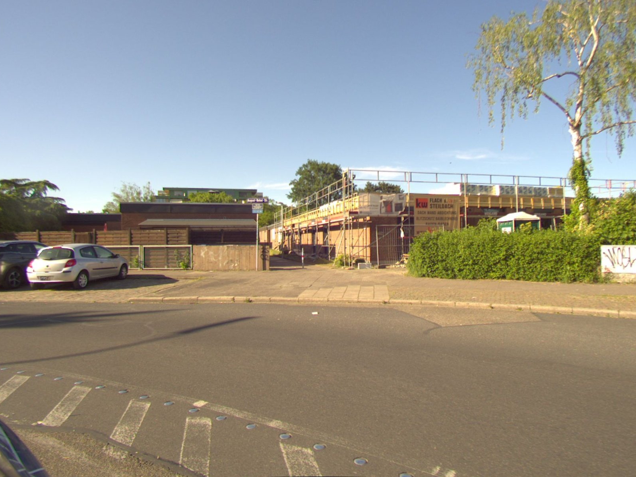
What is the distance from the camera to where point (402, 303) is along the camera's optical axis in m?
9.25

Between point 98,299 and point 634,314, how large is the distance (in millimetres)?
12676

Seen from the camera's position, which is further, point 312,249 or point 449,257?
point 312,249

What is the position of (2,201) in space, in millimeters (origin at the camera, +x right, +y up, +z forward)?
(-17083, 1944, 21547)

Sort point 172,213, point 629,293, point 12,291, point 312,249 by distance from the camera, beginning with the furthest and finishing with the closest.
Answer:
point 312,249 → point 172,213 → point 12,291 → point 629,293

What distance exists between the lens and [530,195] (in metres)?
21.8

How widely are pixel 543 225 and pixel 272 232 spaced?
4274cm

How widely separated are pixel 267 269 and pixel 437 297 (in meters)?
10.0

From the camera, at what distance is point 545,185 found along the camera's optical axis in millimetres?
23189

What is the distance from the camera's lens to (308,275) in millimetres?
14956

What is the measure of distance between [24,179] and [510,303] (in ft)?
105

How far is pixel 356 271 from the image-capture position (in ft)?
53.6

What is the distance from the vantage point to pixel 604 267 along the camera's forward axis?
38.1 ft

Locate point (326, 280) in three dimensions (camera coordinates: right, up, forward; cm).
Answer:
(27, -138, 1340)

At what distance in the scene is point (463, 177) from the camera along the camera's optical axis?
773 inches

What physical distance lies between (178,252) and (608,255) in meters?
16.7

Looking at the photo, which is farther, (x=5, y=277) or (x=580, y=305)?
(x=5, y=277)

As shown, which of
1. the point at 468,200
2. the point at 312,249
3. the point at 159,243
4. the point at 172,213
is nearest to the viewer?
the point at 159,243

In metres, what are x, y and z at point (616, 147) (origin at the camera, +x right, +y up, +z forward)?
(12.03, 3.57, 15.89)

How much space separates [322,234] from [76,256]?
17208 millimetres

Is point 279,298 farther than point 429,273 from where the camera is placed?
No

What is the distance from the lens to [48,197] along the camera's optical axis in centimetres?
2791

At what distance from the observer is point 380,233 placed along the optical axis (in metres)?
19.6
